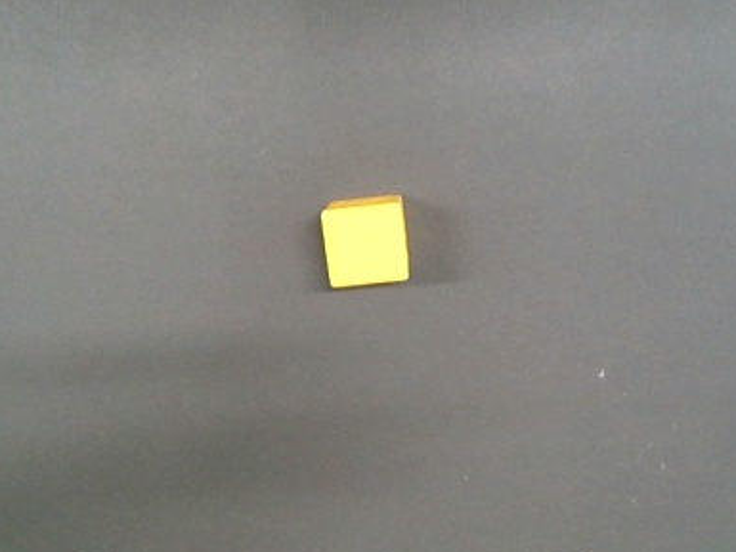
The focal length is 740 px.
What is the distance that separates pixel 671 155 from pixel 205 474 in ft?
1.33

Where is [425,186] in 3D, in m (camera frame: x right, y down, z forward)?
(0.039, -0.060, 0.509)

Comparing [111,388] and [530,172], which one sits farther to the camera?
[111,388]

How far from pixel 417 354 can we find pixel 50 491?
1.012ft

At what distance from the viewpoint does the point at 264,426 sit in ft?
1.80

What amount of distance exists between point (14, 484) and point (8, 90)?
297 millimetres

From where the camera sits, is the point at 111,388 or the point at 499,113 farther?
the point at 111,388

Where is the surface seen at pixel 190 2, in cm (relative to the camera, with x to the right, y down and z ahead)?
(-11.7, -17.9, 49.6)

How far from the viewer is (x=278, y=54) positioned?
19.64 inches

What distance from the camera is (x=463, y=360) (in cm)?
53.0

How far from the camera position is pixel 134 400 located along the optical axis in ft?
1.80

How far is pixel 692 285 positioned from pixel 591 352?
0.270 feet

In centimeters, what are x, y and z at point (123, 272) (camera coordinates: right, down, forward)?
(-17.6, -0.2, 53.2)

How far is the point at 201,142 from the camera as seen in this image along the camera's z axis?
512 millimetres

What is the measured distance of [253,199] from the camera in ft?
1.70

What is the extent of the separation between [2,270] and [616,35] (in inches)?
17.90

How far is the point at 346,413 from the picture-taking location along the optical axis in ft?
1.78

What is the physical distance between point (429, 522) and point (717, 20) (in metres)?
0.40

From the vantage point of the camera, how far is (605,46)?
1.596ft

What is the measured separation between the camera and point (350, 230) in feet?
1.54

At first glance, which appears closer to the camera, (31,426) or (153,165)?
(153,165)
